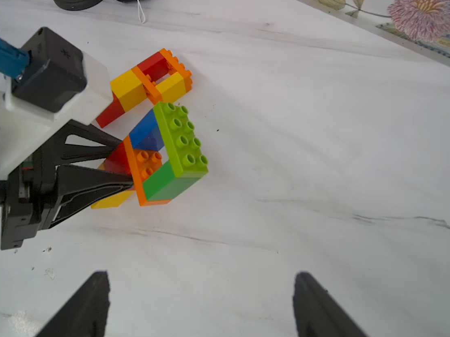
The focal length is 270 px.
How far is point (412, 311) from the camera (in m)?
0.260
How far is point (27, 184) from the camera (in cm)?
18.3
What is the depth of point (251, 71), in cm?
41.1
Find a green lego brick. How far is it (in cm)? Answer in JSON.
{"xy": [175, 126], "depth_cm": 21.6}
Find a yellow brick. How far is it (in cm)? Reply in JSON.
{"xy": [126, 86], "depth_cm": 37.0}
